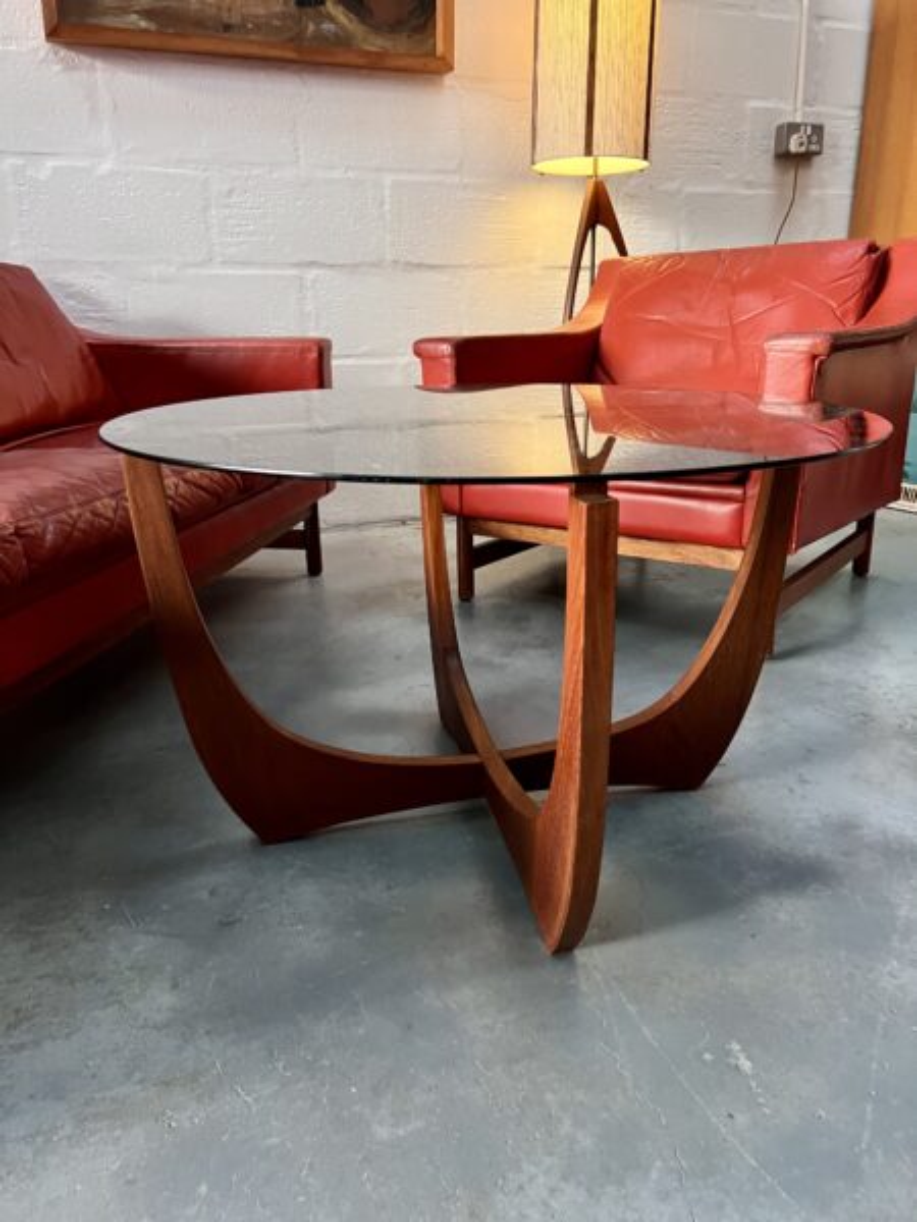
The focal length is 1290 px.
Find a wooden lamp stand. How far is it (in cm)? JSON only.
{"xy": [587, 233], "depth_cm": 281.6}
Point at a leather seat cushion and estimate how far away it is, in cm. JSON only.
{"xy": [634, 508], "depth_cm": 207.8}
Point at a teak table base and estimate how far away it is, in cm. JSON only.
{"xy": [486, 770], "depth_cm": 157.6}
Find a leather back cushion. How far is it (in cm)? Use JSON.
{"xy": [726, 310], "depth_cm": 235.0}
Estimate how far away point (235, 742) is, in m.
1.518
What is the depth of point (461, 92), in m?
2.825
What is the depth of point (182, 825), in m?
1.607
